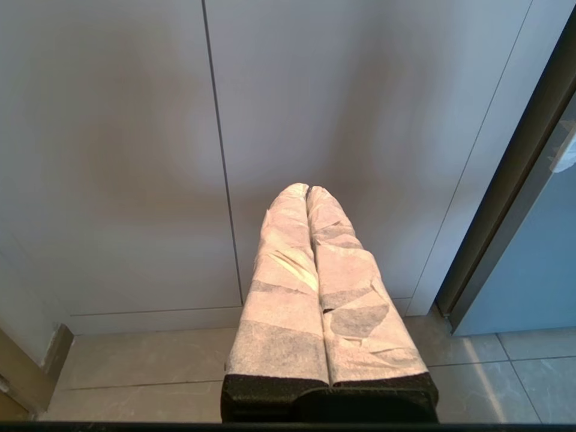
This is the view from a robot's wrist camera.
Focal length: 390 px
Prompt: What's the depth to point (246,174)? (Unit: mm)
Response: 754 mm

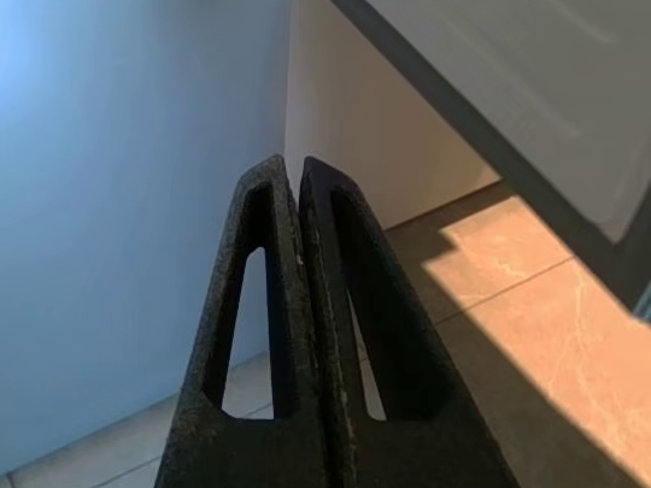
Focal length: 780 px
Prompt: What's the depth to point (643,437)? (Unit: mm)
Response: 1316 mm

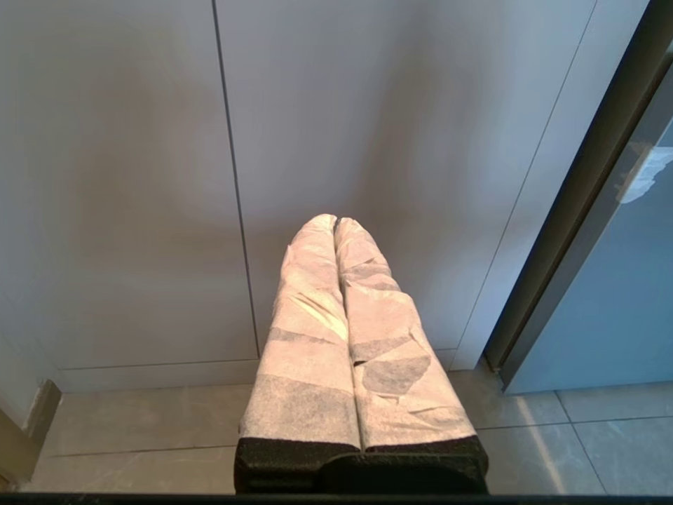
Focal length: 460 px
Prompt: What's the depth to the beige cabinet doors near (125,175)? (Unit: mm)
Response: 669 mm

